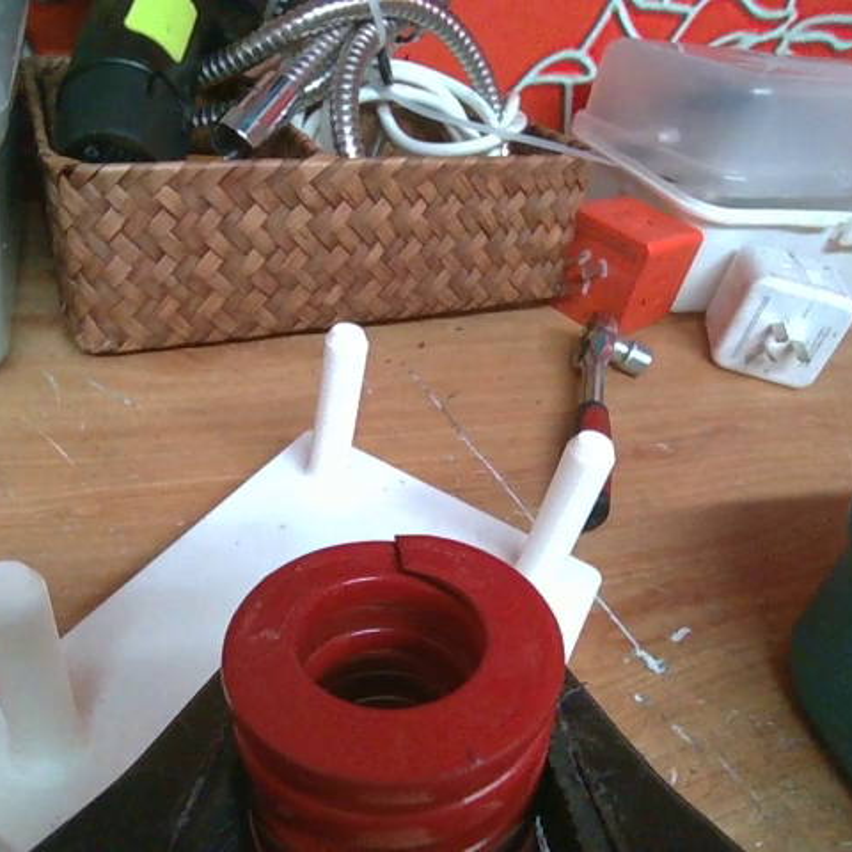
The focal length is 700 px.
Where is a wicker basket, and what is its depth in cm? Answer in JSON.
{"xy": [295, 240], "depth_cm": 30.2}
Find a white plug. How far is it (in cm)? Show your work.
Location: (780, 311)
Opposite edges: (714, 297), (845, 335)
Size in the image = √((845 - 714)² + (335 - 297)²) = 136 px
Real size ≈ 7.1 cm
Depth = focal length · real size / size in the image = 700 · 7.1 / 136 = 36.5 cm
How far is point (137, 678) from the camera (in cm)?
17.6
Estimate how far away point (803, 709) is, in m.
0.222
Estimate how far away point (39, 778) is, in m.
0.154
